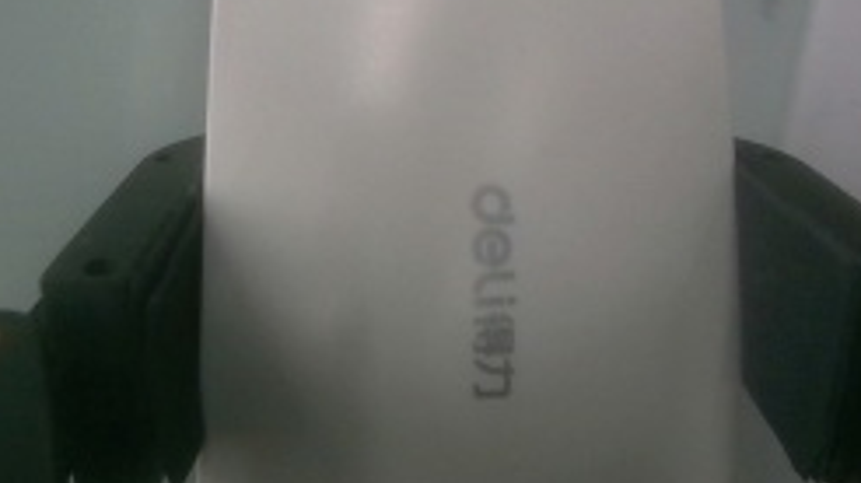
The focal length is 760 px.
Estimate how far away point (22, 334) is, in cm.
6.5
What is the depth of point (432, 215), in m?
0.080
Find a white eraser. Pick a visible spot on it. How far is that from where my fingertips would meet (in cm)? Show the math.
Where the fingertips would meet: at (457, 183), depth ≈ 11.2 cm
White eraser: at (474, 323), depth ≈ 7.6 cm
Forward = object depth − fingertip depth = 7.6 − 11.2 = -3.6 cm
Right of the fingertips ≈ -0.2 cm
Down from the fingertips ≈ 1.2 cm
Straight-line distance = √(forward² + right² + down²) = √((-3.6)² + (-0.2)² + 1.2²) = 3.8 cm
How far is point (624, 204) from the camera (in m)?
0.081
